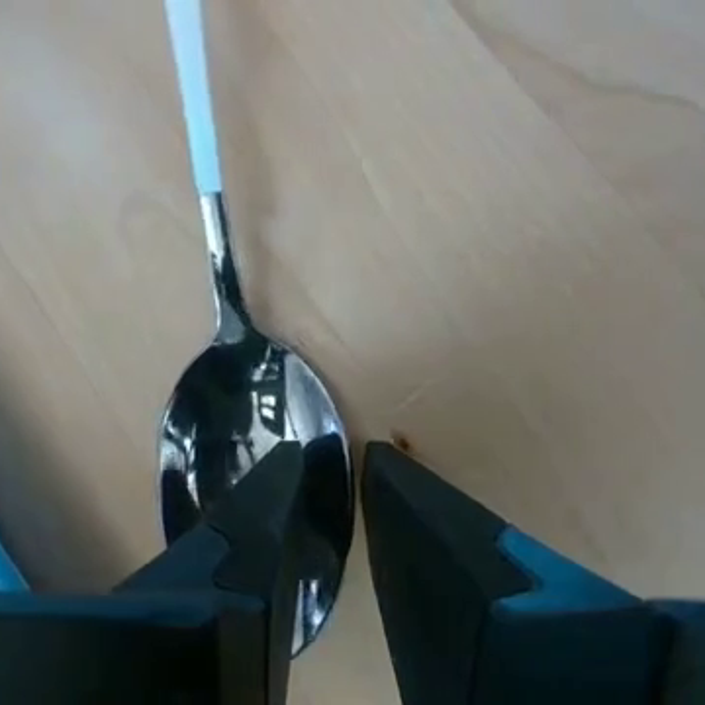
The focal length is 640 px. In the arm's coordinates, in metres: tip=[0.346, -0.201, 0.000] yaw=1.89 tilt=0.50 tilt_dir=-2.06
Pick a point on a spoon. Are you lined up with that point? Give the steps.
Spoon: pixel (239, 423)
Where the gripper would land: (332, 471)
Gap right in the image ~ -0.014 m
Gap up in the image ~ 0.009 m
Image right, in the arm's axes = (cos(yaw), sin(yaw)) = (cos(1.89), sin(1.89)) = (-0.314, 0.949)
Image up, in the arm's axes = (-sin(yaw), cos(yaw)) = (-0.949, -0.314)
Move = gap right * image right + gap up * image up = -0.014 * (-0.314, 0.949) + 0.009 * (-0.949, -0.314) = (-0.004, -0.016) m
New position = tip + move = (0.346, -0.201) + (-0.004, -0.016) = (0.342, -0.217) m
Length of the move = sqrt((-0.004)**2 + (-0.016)**2) = 0.016 m
Lined up (within 0.02 m)? 0.016 < 0.02, so yes
